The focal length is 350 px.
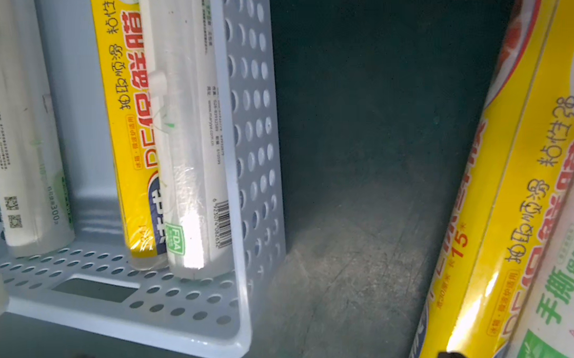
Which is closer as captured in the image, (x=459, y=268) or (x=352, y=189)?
(x=459, y=268)

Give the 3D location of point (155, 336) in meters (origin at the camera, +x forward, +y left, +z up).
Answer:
(0.183, 0.071, -0.078)

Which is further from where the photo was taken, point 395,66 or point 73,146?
point 73,146

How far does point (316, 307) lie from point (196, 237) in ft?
0.329

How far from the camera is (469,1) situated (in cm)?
19.1

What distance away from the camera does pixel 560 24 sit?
0.502ft

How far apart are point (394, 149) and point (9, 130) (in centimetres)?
26.6

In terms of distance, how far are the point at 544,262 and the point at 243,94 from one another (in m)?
0.154

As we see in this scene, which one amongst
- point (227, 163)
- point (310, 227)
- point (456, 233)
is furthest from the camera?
point (310, 227)

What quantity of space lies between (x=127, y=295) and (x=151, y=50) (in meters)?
0.140

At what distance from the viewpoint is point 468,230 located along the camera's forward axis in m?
0.180

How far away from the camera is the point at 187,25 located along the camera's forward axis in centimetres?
18.2

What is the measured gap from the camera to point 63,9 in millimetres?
258

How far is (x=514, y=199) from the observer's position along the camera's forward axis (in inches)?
6.60

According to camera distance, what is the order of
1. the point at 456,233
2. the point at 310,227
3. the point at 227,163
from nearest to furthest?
the point at 227,163
the point at 456,233
the point at 310,227

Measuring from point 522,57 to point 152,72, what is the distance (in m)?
0.179

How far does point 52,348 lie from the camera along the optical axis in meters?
0.347

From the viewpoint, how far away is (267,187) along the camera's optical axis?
20.4cm

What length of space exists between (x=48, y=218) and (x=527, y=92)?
0.310 m

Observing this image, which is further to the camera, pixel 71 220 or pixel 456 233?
pixel 71 220

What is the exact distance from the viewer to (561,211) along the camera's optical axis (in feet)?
0.539

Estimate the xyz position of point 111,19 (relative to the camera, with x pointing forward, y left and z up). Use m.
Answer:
(0.202, 0.105, 0.089)

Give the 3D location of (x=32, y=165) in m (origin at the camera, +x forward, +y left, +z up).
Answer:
(0.249, 0.192, 0.010)
